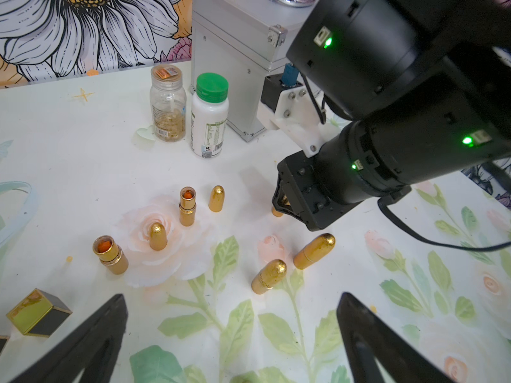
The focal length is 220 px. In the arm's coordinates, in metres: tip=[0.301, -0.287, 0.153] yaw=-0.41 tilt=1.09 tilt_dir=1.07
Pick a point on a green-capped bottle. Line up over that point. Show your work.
Green-capped bottle: at (210, 116)
Going straight down, the gripper lands at: (209, 329)
Gap right in the image ≈ -0.020 m
Gap up in the image ≈ 0.216 m
Image right, in the arm's axes = (cos(yaw), sin(yaw)) = (cos(-0.41), sin(-0.41)) = (0.917, -0.399)
Image up, in the arm's axes = (-sin(yaw), cos(yaw)) = (0.399, 0.917)
Move = gap right × image right + gap up × image up = -0.020 × (0.917, -0.399) + 0.216 × (0.399, 0.917) = (0.068, 0.206) m
Target = tip + move = (0.301, -0.287) + (0.068, 0.206) = (0.369, -0.081) m
Length of the move = √(0.068² + 0.206²) = 0.217 m
Lined up to begin with (within 0.02 m)? 0.217 ≥ 0.02, so no
